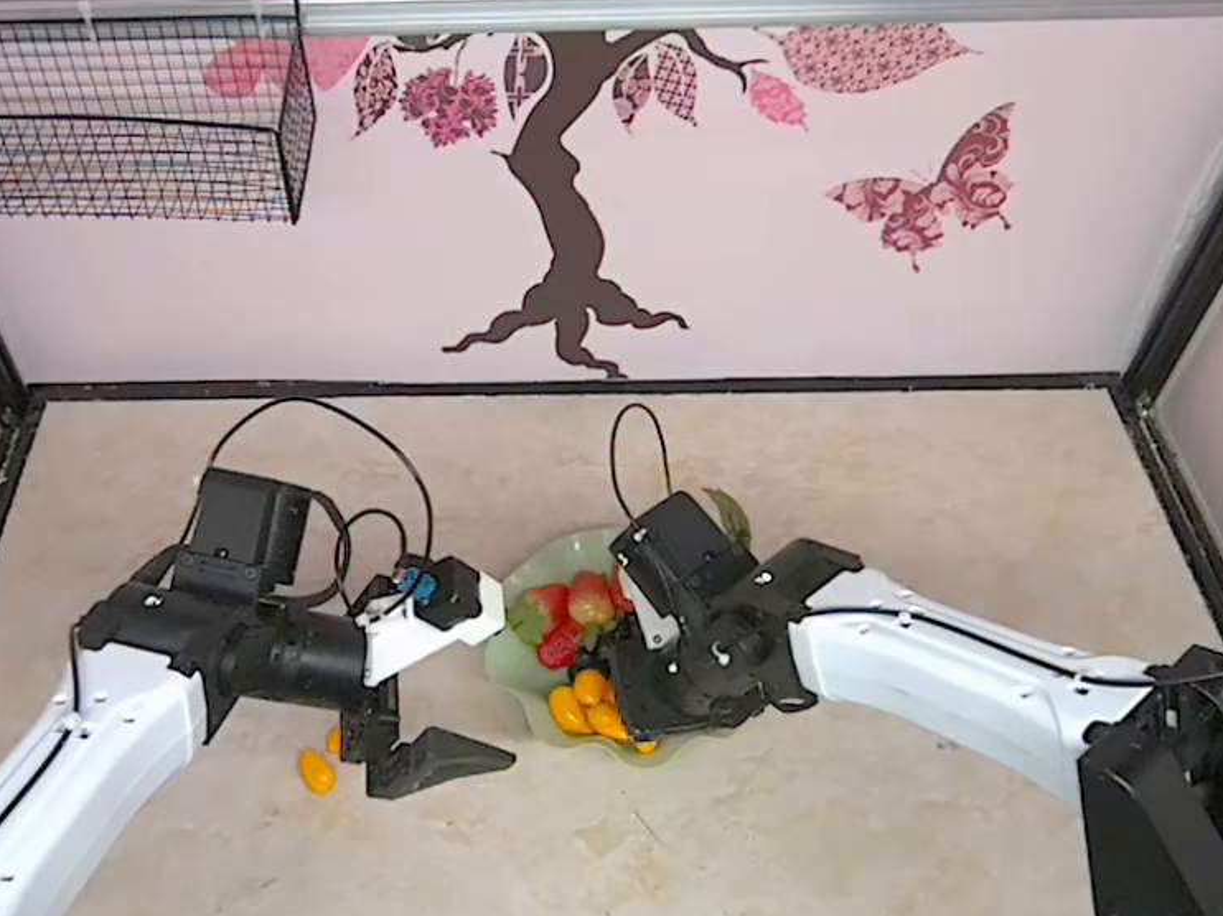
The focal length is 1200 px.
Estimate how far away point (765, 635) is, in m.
0.66
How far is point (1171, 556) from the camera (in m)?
1.10
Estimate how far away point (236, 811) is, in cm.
94.3
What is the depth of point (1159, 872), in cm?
48.6
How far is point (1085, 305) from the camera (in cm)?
123.7
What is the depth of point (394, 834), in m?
0.94
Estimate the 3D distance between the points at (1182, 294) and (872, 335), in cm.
29.3
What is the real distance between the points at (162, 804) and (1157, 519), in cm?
92.8
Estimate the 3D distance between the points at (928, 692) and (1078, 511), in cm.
64.4
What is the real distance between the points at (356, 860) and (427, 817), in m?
0.06
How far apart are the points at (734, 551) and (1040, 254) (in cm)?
65.6
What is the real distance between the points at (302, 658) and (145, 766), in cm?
14.9
